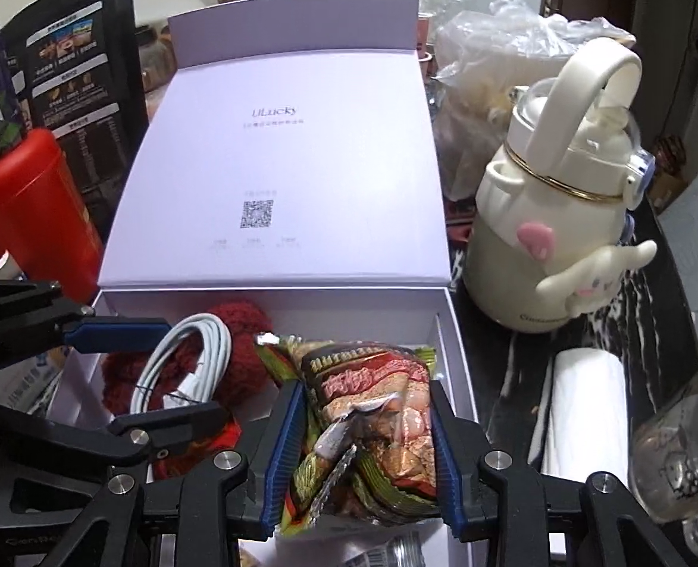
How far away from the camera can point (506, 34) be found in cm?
22.4

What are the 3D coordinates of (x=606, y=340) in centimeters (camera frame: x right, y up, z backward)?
(20.0, -4.3, -23.2)

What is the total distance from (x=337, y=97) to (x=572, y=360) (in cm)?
24.4

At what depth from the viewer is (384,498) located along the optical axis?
0.09 meters

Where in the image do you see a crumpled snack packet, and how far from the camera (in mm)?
(369, 392), 102 mm

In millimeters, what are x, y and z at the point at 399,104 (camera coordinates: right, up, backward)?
(36, 131, -243)

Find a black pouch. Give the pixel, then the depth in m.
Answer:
(83, 83), 0.223 m

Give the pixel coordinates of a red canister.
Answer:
[36,208]

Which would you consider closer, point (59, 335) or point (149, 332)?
point (59, 335)

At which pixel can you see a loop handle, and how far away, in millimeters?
(622,59), 108 millimeters

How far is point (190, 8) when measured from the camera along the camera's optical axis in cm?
36.6

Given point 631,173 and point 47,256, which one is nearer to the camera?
point 631,173

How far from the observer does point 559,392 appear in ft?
0.62

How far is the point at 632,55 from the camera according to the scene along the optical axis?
0.365ft

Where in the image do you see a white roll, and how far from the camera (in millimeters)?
(583,410), 170 millimeters

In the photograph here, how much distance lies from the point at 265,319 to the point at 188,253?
0.206 feet

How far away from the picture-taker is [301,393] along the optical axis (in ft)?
0.36

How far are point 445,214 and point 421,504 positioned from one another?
0.27m

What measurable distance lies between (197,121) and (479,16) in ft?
0.82

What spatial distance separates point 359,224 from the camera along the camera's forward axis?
0.687ft

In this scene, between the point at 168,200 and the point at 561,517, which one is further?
the point at 168,200

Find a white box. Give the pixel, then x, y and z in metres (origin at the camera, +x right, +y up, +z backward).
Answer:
(274,300), at (-0.043, -0.010, -0.205)

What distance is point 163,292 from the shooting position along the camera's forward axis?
0.20m
